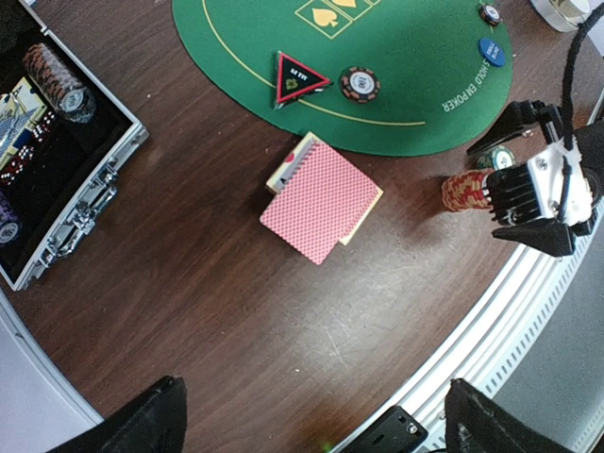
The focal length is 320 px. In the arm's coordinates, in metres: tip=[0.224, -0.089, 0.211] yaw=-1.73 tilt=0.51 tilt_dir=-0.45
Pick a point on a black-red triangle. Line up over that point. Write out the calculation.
Black-red triangle: pixel (298, 80)
Spot straight below the gripper: (278, 305)
Gap right in the image ≈ 0.013 m
Gap up in the image ≈ 0.220 m
Image right, in the arm's axes = (cos(yaw), sin(yaw)) = (cos(-1.73), sin(-1.73)) = (-0.159, -0.987)
Image up, in the arm's axes = (-sin(yaw), cos(yaw)) = (0.987, -0.159)
Move = gap right * image right + gap up * image up = 0.013 * (-0.159, -0.987) + 0.220 * (0.987, -0.159) = (0.215, -0.048) m
Goal = tip + move = (0.224, -0.089) + (0.215, -0.048) = (0.439, -0.137) m
Distance to move = sqrt(0.215^2 + (-0.048)^2) = 0.220 m
Lined up already (within 0.02 m)? 0.220 >= 0.02, so no
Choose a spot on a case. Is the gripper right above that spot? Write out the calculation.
Case: pixel (59, 195)
Spot straight below the gripper: (278, 305)
Gap right in the image ≈ -0.203 m
Gap up in the image ≈ 0.094 m
Image right, in the arm's axes = (cos(yaw), sin(yaw)) = (cos(-1.73), sin(-1.73)) = (-0.159, -0.987)
Image up, in the arm's axes = (-sin(yaw), cos(yaw)) = (0.987, -0.159)
Move = gap right * image right + gap up * image up = -0.203 * (-0.159, -0.987) + 0.094 * (0.987, -0.159) = (0.125, 0.185) m
Goal = tip + move = (0.224, -0.089) + (0.125, 0.185) = (0.349, 0.096) m
Distance to move = sqrt(0.125^2 + 0.185^2) = 0.223 m
Lined up (within 0.02 m)? 0.223 >= 0.02, so no
